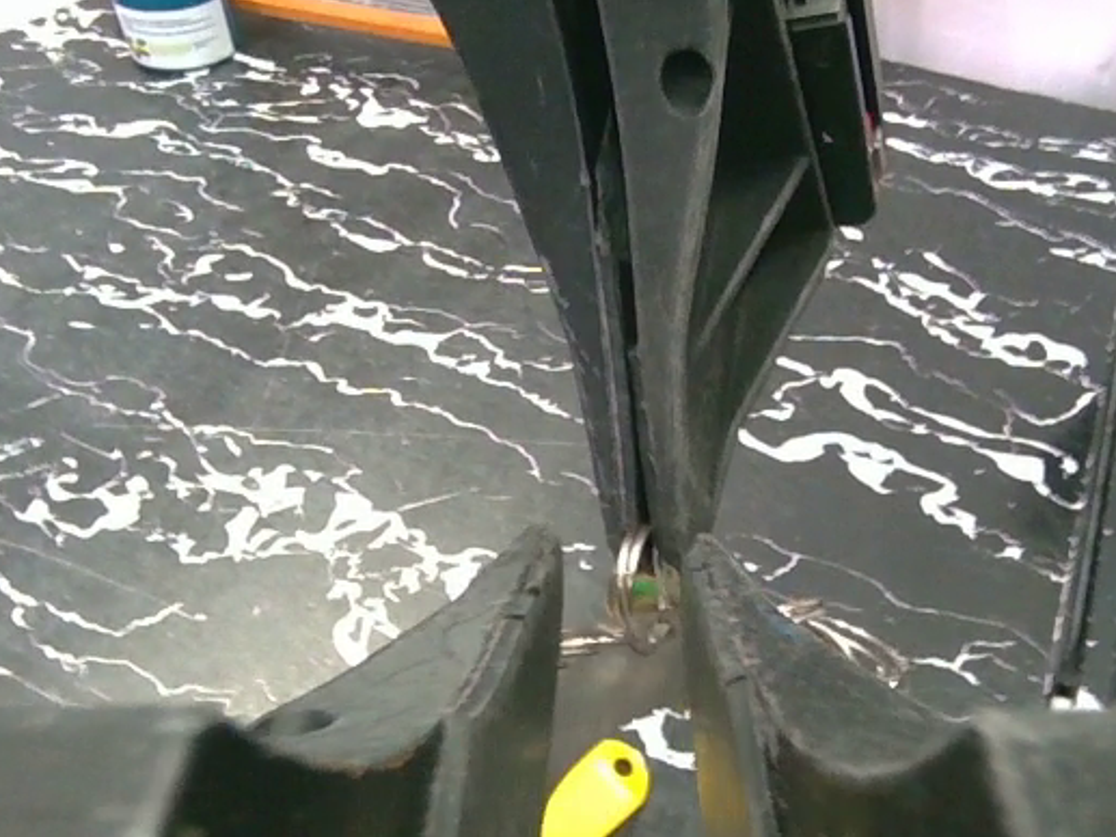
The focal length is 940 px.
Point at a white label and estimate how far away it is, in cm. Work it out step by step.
Location: (182, 39)
Endpoints: (127, 38), (228, 34)
Span in the image = √((228 - 127)² + (38 - 34)²) = 101 px
Physical span ≈ 5.9 cm
Distance = focal length · physical span / span in the image = 940 · 5.9 / 101 = 54.9 cm
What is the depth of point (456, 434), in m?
0.368
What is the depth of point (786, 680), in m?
0.084
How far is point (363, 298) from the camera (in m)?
0.425
